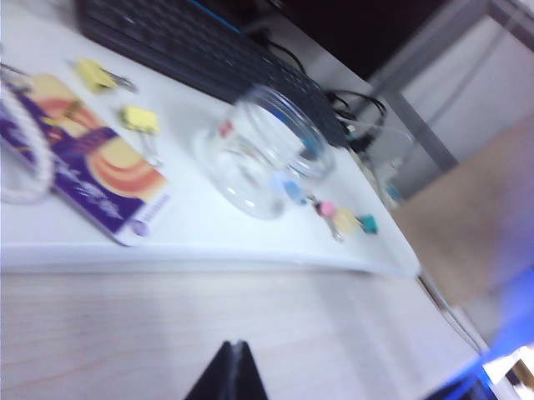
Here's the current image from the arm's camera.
Aiming the tool tip at the keyboard at (173, 37) without moving forward requires 9.2 cm left and 4.0 cm up.
For the fingertips to be even with the keyboard at (173, 37), the arm must advance 33.3 cm.
From the fingertips, the distance to the yellow clip at (97, 78) comes to 23.9 cm.
